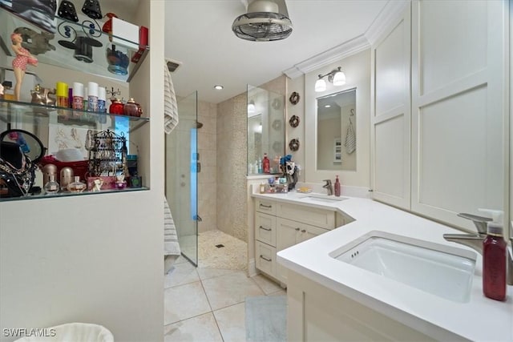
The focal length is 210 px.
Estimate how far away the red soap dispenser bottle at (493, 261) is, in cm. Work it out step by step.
Opposite edges: (494, 211), (494, 300)
Actual span ≈ 22.7 cm
Span in the image = 300 − 211 = 89 px
Depth = focal length × actual span / span in the image = 210 × 22.7 / 89 = 53.6 cm
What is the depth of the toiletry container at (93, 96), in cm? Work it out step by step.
Opposite edges: (93, 82), (92, 111)
Actual span ≈ 13.3 cm
Span in the image = √((93 − 92)² + (111 − 82)²) = 29 px
Depth = focal length × actual span / span in the image = 210 × 13.3 / 29 = 96.3 cm
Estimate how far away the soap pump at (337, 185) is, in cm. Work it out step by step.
Opposite edges: (336, 175), (337, 196)
Actual span ≈ 23.4 cm
Span in the image = √((337 − 336)² + (196 − 175)²) = 21 px
Depth = focal length × actual span / span in the image = 210 × 23.4 / 21 = 234.0 cm
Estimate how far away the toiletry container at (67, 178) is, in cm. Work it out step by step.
Opposite edges: (66, 166), (66, 190)
Actual span ≈ 10.3 cm
Span in the image = 190 − 166 = 24 px
Depth = focal length × actual span / span in the image = 210 × 10.3 / 24 = 90.1 cm
